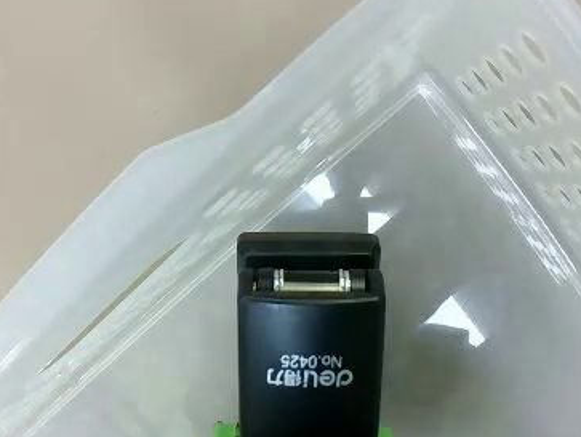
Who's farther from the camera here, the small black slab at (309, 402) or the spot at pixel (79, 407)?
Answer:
The spot at pixel (79, 407)
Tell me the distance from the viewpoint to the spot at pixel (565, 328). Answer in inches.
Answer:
6.7 in
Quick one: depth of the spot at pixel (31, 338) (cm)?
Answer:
10.6 cm
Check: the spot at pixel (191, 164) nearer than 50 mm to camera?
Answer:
No
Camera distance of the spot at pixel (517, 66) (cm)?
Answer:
11.1 cm
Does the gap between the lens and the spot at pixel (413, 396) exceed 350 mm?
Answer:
No
